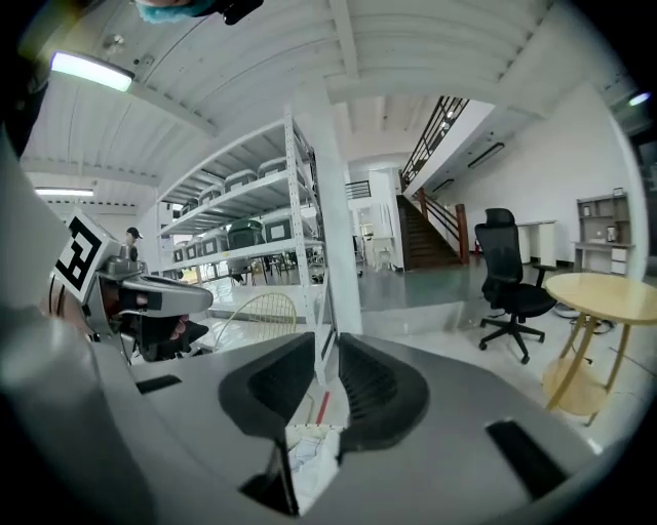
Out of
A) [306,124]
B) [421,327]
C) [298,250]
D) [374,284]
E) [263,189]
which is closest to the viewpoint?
[298,250]

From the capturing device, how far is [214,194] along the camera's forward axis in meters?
1.146

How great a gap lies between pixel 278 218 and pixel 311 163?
75.3cm

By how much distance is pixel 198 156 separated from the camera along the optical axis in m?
1.732

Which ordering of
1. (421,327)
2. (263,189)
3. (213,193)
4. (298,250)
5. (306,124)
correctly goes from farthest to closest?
(306,124)
(421,327)
(213,193)
(263,189)
(298,250)

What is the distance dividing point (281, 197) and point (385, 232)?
128.62 inches

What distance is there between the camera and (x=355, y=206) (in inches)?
275.79

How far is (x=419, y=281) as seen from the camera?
2175 mm

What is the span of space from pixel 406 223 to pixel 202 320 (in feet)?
13.172

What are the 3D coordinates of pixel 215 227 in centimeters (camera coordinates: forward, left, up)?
(172.6, 146.7, 44.3)

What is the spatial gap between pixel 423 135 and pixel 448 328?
17.433 feet

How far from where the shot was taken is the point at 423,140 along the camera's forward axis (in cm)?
394.0

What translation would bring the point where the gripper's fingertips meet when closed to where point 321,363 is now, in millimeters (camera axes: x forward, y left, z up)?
(843, 39, -647)

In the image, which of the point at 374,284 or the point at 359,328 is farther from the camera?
the point at 374,284

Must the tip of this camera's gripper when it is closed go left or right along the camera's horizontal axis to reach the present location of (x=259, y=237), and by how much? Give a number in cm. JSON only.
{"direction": "left", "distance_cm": 55.2}

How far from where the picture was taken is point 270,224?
3.560 ft

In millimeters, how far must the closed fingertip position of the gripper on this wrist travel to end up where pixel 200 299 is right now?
150

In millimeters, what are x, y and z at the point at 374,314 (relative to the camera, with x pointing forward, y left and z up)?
(1446, -447, -521)

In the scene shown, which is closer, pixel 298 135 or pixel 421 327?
pixel 298 135

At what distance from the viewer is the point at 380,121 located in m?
5.492

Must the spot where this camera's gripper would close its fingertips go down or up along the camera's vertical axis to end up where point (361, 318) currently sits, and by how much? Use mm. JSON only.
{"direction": "down", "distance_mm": 517}

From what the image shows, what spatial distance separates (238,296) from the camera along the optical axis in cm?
133.1

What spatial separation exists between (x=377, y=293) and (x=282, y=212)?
1524 millimetres

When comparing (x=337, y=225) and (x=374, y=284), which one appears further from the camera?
(x=374, y=284)

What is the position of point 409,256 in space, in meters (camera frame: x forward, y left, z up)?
(3.017, -1.674, 0.092)

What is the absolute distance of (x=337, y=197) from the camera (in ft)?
4.155
